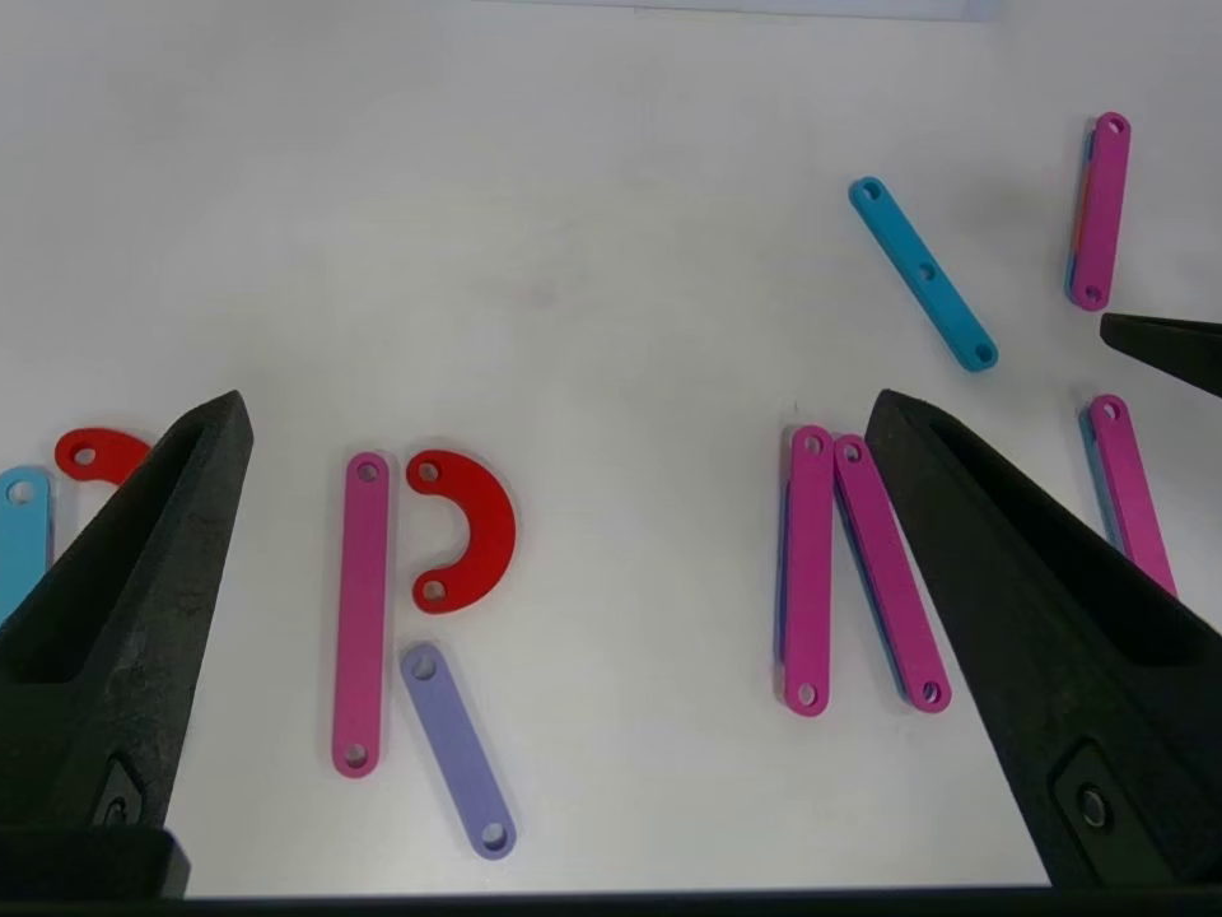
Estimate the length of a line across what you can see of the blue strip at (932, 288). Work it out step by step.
Actual span ≈ 11.9 cm
Opposite edges: (858, 181), (987, 368)
Span in pixels = √((987 - 858)² + (368 - 181)²) = 227 px
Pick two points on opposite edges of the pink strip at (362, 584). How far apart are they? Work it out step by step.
Actual span ≈ 12.9 cm
Opposite edges: (354, 777), (369, 453)
Span in pixels = √((369 - 354)² + (777 - 453)²) = 324 px
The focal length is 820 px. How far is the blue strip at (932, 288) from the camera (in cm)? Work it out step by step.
Distance from the camera = focal length × actual span / span in pixels = 820 × 11.9 / 227 = 43.0 cm
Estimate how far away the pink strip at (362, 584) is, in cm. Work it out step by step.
Distance from the camera = focal length × actual span / span in pixels = 820 × 12.9 / 324 = 32.6 cm
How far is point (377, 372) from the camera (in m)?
0.363
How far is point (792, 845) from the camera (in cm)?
34.6
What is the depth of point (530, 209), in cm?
39.9
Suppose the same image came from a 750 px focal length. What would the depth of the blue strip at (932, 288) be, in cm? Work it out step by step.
Distance from the camera = focal length × actual span / span in pixels = 750 × 11.9 / 227 = 39.3 cm
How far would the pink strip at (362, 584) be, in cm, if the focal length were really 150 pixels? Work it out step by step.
Distance from the camera = focal length × actual span / span in pixels = 150 × 12.9 / 324 = 6.0 cm
